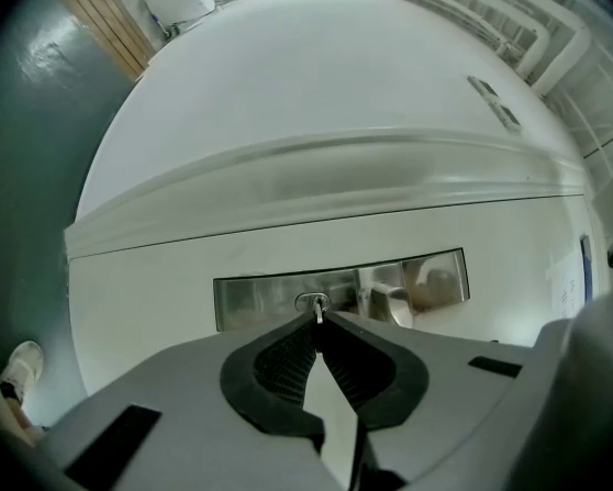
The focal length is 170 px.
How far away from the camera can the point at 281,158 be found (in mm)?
192

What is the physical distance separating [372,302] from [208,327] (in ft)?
0.696

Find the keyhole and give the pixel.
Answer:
(320,299)

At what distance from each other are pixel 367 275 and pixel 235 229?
0.567 ft

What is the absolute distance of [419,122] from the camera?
7.18 inches

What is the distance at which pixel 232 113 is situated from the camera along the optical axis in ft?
0.784

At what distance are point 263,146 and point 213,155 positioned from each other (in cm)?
7.9

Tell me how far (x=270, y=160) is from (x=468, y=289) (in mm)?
312

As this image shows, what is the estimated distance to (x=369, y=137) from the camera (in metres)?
0.177

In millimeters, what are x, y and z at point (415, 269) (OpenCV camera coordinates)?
(129, 31, 174)

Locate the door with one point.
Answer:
(142, 293)

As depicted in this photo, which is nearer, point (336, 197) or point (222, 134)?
point (336, 197)

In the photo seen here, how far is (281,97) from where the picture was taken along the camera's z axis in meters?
0.232

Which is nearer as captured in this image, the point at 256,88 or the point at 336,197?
the point at 336,197

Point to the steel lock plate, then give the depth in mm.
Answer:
(257,300), 191 mm

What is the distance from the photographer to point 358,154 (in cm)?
18.2

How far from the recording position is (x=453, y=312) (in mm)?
162

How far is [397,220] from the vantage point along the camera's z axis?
0.187m

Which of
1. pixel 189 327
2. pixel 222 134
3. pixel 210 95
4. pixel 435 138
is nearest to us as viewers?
pixel 435 138

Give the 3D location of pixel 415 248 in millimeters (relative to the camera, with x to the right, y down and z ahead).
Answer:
(133, 6, 180)
